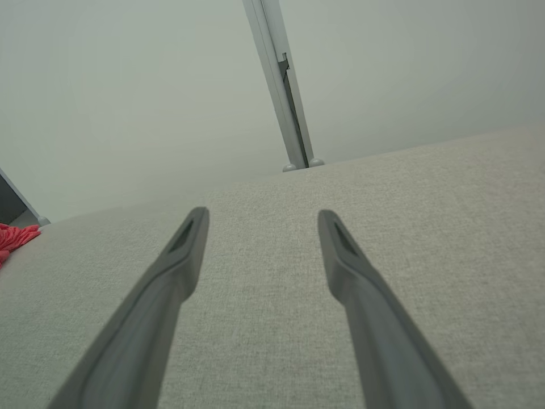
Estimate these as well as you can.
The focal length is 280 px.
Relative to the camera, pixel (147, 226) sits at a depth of 401mm.
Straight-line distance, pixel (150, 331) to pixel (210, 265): 224mm.
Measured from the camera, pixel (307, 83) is 614mm away.
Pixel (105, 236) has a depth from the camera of 413mm.
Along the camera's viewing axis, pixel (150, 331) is 61mm out.
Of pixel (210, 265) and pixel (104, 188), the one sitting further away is pixel (104, 188).
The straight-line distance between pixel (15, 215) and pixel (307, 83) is 2149mm.
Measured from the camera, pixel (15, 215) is 1756mm away.
